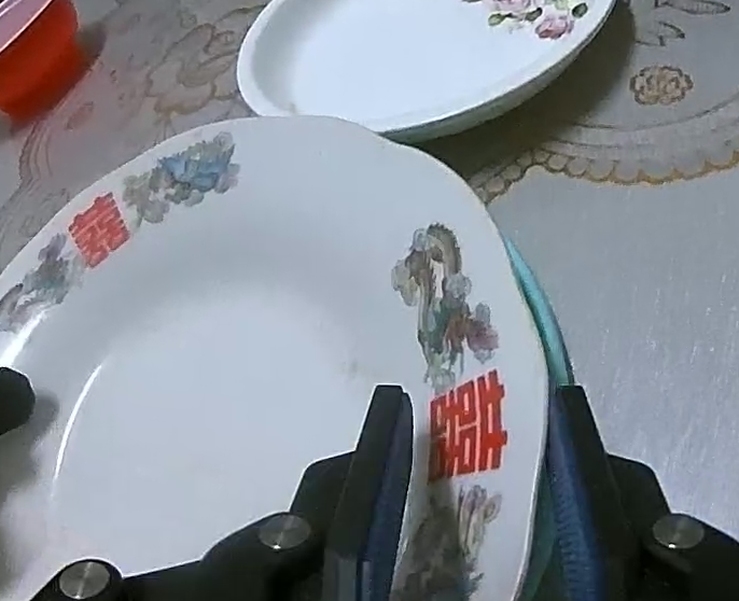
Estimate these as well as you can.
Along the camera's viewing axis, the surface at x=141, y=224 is 21 centimeters out.
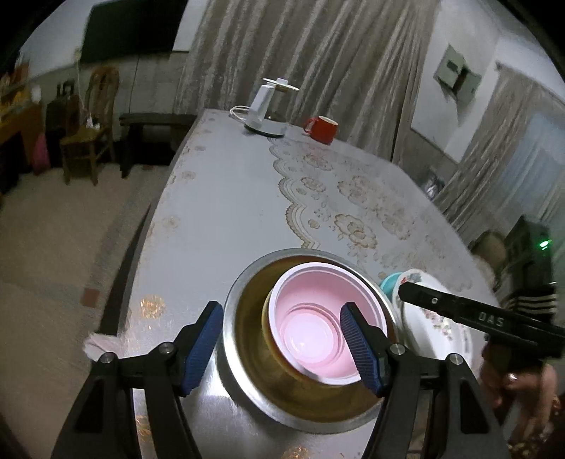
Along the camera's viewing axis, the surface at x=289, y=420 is 11 centimeters out.
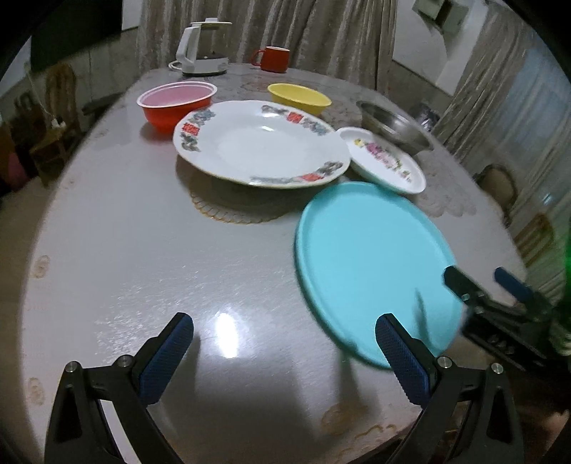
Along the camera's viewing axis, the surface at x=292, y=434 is 11 centimeters out.
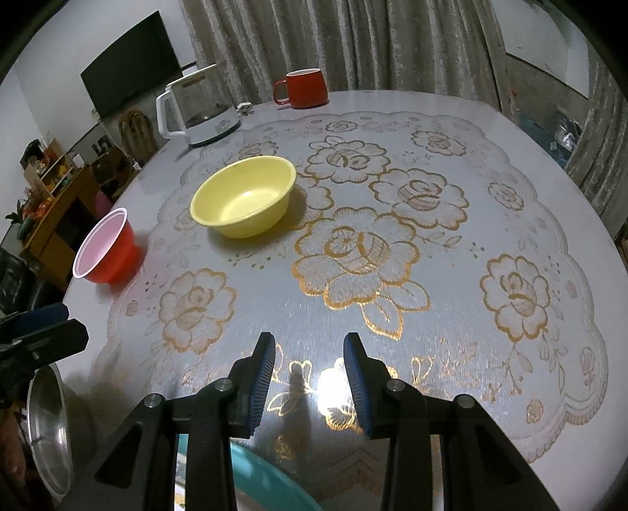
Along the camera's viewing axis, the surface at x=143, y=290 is 23 centimeters out.
